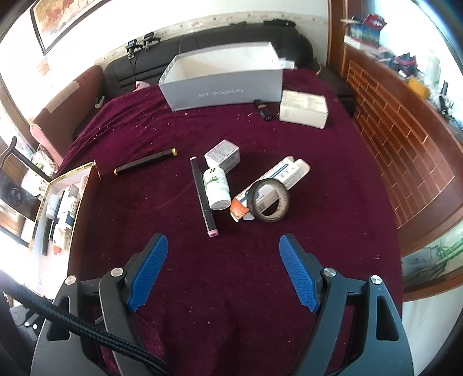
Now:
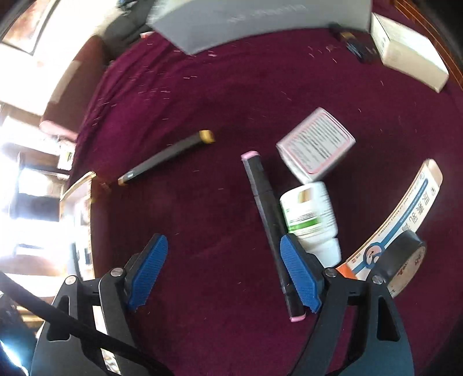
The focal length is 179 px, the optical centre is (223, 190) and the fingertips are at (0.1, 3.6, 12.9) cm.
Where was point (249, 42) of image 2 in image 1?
[207, 109]
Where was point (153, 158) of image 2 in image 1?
[140, 159]
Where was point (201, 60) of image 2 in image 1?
[178, 115]
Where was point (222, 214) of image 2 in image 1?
[174, 187]
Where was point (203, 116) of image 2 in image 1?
[173, 144]
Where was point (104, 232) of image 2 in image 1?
[91, 204]
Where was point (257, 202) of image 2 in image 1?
[194, 178]
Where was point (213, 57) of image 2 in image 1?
[185, 115]
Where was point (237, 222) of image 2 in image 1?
[181, 190]
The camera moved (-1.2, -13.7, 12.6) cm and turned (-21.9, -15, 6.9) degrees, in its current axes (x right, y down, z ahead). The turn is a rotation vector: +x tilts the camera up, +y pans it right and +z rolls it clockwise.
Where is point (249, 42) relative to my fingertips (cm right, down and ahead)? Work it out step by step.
Same point in image 1: (207, 109)
Lens distortion: too large to triangulate
Depth by eye ~ 18.2 cm
Right of the camera ~ 3.7 cm
Down from the camera ~ -20.6 cm
From the fingertips = (right, down, depth) - fingertips = (3.7, -20.6, 18.2) - (0.1, 3.6, 12.9) = (3.6, -24.2, 5.3) cm
Between the fingers? no
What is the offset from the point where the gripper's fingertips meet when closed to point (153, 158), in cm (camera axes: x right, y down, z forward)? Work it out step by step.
Same point in image 1: (140, 159)
Lens distortion: small
With the camera's turn undone = (140, 159) rotated by (21.9, 15, -6.9) degrees = (178, 95)
Disparity in y = 95 - 158 = -63 px
Pixels from centre = 95 - 190 = -95 px
Depth = (focal length * move down - pixels from centre * move ahead) / disparity = (179 * (-13.7) - (-95) * 12.6) / (-63) = (-2452.3 - (-1197)) / (-63) = -1255.3 / (-63) = 19.9 cm
Right of the camera ~ -8.3 cm
Down from the camera ~ -3.8 cm
From the fingertips = (right, down, depth) - fingertips = (-8.3, -3.8, 19.9) - (0.1, 3.6, 12.9) = (-8.4, -7.4, 7.0) cm
Between the fingers? no
